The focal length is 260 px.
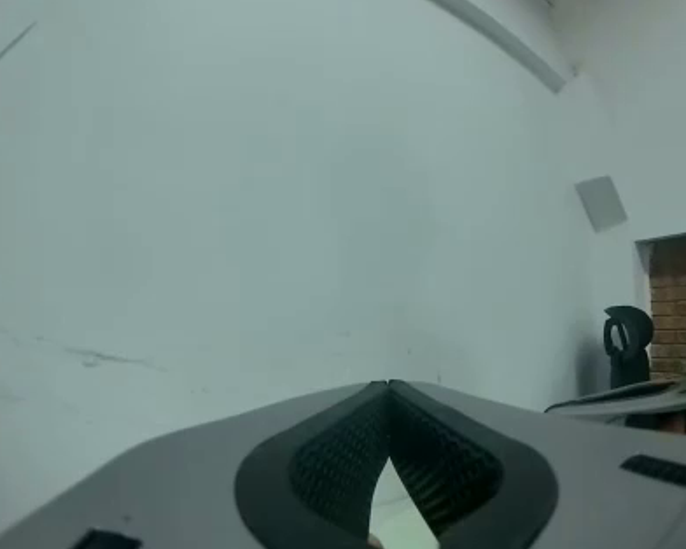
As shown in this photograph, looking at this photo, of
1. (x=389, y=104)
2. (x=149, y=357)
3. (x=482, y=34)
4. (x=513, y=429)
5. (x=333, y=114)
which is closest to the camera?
(x=513, y=429)

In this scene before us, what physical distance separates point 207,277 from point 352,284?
0.224 m

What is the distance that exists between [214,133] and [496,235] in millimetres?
627

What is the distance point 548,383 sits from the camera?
62.4 cm

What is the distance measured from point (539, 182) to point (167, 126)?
0.960 meters

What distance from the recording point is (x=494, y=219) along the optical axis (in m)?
0.573

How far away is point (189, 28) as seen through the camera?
1.176 feet

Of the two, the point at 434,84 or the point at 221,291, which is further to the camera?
the point at 434,84

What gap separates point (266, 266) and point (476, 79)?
78.9 centimetres

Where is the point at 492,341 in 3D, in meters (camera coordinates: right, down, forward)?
(0.339, 0.163, 0.546)

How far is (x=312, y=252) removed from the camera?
16.70 inches

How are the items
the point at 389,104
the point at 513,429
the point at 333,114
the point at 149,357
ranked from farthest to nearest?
the point at 389,104
the point at 333,114
the point at 149,357
the point at 513,429

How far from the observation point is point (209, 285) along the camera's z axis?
37.2 cm

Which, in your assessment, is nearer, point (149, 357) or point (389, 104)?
point (149, 357)

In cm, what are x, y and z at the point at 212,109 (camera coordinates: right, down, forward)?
(-22.6, -26.8, 37.9)

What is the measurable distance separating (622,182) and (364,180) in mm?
1104

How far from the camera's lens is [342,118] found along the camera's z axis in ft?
1.486

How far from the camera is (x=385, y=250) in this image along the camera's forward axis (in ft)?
1.536

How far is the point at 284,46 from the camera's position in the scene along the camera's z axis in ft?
1.377

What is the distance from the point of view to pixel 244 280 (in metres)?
0.389

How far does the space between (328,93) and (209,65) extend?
0.228 meters

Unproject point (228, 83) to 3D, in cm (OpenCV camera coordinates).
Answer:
(-21.3, -32.8, 38.7)
